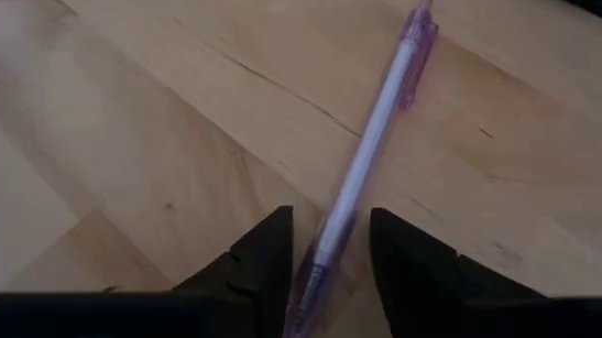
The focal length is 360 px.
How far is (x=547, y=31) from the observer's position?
0.146 metres

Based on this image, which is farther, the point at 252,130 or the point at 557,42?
the point at 557,42

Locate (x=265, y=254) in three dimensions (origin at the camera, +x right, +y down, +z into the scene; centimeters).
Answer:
(-0.7, 1.8, 7.4)

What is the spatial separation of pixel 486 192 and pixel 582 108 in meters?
0.055

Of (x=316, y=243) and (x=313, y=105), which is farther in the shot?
(x=313, y=105)

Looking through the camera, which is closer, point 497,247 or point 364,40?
point 497,247

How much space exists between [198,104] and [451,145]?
90mm

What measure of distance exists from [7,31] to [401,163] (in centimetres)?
16.0

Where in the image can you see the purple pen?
(374, 145)

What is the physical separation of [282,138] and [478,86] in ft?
0.253

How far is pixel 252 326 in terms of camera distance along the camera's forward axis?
5.6 centimetres

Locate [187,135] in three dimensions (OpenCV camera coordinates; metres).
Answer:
(-0.039, -0.011, 0.122)

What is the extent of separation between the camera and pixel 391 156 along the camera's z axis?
0.393ft

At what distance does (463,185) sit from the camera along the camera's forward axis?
0.116 meters

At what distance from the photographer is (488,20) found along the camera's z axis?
0.148 meters

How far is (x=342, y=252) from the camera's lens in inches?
4.17

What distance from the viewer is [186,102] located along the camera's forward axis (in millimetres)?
128

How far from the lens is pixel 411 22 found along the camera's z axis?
0.142m
